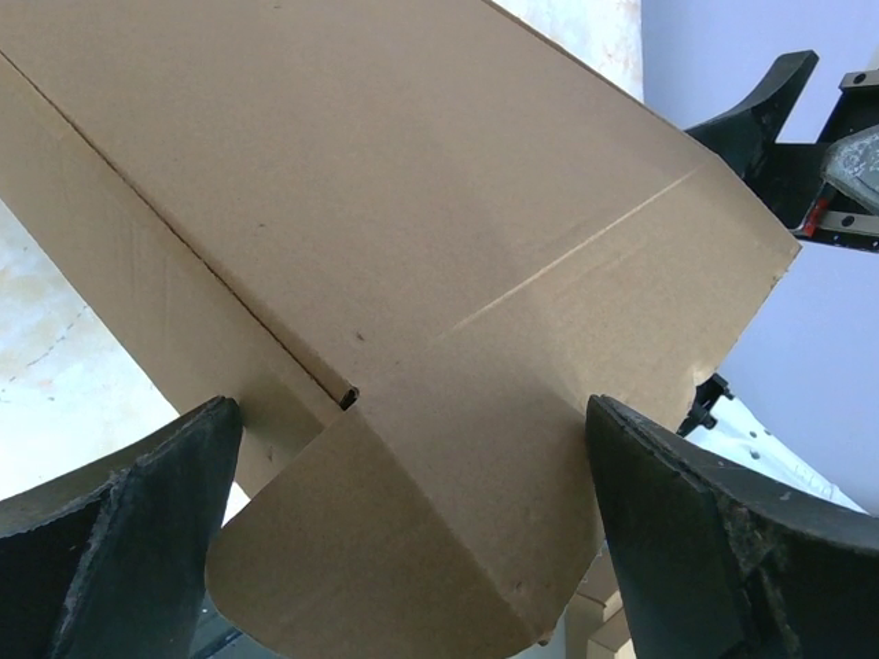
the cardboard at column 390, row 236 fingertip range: 5 centimeters.
